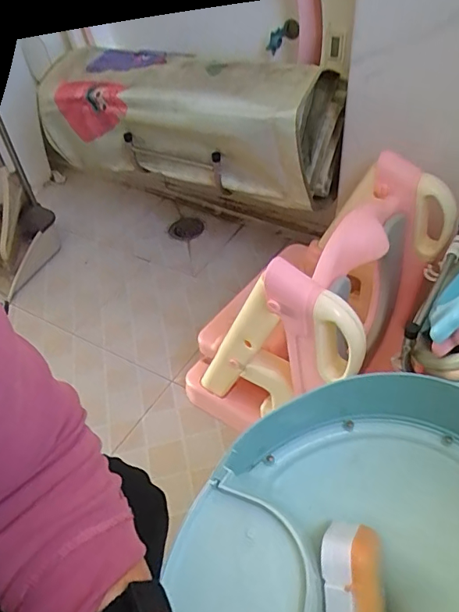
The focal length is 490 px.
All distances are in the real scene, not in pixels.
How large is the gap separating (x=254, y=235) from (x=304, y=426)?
0.885m

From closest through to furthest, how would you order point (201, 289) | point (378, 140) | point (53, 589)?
1. point (53, 589)
2. point (378, 140)
3. point (201, 289)

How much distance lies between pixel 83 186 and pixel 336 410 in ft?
4.340

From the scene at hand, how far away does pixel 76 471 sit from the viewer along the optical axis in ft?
1.123

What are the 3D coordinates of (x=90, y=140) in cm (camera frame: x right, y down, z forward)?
(-30.2, -36.1, 107.1)

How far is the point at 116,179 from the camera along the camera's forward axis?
163.3cm

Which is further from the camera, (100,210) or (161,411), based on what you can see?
(100,210)

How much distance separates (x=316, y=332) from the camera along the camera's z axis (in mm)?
616

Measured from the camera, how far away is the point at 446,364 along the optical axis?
0.568m

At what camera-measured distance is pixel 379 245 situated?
0.684 metres

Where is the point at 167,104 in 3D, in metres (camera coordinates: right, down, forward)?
(-0.114, -0.369, 0.904)

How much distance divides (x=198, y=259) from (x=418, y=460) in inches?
34.45

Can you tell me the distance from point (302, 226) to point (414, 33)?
0.814 m

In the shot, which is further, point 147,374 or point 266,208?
point 266,208

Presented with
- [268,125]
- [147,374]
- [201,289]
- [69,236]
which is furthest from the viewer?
[69,236]

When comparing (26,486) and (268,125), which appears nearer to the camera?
(26,486)

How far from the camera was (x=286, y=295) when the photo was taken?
0.615 m

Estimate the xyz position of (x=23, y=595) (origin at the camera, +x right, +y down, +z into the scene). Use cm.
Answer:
(-12.6, 17.8, 30.1)

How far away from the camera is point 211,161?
3.186 feet

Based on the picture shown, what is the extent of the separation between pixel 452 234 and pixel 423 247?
0.058 m

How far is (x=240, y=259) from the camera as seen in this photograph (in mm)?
1271

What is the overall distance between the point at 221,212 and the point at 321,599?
1155 millimetres

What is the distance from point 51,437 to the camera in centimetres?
33.3
